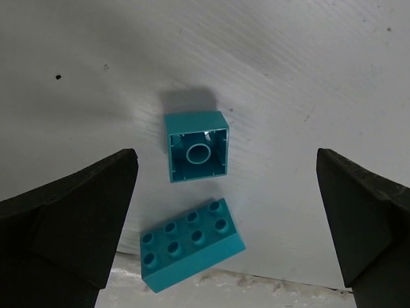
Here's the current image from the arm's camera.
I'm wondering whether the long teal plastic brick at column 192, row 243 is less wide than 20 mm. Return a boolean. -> false
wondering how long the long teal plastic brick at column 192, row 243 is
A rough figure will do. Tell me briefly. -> Probably 61 mm.
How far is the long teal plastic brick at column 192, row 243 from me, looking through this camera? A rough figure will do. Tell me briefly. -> The long teal plastic brick at column 192, row 243 sits about 189 mm away.
